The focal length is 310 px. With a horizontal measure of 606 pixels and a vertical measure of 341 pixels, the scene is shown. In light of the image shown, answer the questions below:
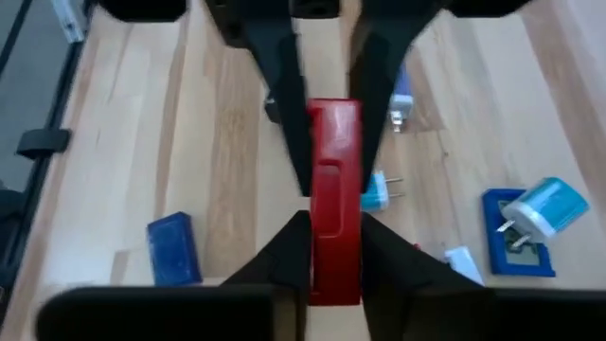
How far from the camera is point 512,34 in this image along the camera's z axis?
294mm

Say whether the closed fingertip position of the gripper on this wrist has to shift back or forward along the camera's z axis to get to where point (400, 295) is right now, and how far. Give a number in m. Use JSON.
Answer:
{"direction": "back", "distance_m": 0.046}

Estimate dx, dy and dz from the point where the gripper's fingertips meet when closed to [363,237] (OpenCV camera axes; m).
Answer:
(0.006, 0.000, -0.021)

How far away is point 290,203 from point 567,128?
0.24 metres

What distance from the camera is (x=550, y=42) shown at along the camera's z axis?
11.19 inches

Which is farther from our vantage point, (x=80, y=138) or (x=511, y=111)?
(x=80, y=138)

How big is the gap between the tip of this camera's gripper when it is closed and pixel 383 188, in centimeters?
13.1

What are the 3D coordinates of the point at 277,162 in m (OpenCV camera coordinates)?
(-0.024, -0.009, 0.286)

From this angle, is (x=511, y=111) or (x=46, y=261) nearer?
(x=511, y=111)

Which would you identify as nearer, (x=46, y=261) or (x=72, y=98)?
(x=46, y=261)

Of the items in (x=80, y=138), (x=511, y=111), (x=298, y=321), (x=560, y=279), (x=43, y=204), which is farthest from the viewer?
(x=80, y=138)

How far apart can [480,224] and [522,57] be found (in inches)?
6.59

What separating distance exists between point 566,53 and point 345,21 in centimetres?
21.0

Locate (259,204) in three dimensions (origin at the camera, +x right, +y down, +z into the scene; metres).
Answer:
(-0.039, 0.028, 0.274)

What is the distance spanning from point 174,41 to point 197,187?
0.19m

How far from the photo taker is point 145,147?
0.32m

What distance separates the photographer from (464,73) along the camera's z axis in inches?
11.32

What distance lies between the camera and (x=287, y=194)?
27.3cm

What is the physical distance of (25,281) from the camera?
0.28 metres

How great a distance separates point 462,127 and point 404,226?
4.09 inches

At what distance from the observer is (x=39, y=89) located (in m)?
0.37

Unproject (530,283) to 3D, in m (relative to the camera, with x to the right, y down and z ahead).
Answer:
(0.163, 0.080, 0.219)

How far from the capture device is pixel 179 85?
339 millimetres

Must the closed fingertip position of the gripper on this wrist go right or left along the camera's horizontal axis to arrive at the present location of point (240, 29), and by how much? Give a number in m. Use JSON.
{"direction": "left", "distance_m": 0.035}

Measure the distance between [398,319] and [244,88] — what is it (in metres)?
0.30

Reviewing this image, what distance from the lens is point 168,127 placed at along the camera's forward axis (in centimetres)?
32.1

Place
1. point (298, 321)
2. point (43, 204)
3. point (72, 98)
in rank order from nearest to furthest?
point (298, 321)
point (43, 204)
point (72, 98)
